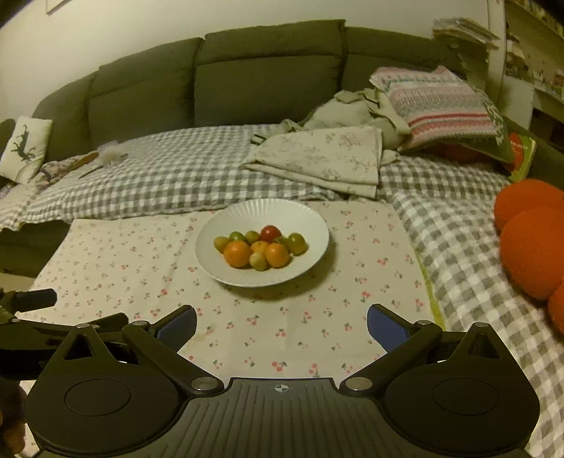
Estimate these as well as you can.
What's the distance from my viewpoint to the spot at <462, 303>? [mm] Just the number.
273
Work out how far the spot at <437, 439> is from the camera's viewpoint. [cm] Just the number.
3.4
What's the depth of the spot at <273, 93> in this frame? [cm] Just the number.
83.7
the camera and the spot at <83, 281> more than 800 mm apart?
no
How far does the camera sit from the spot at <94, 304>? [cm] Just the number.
35.9
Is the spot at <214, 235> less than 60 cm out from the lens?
yes
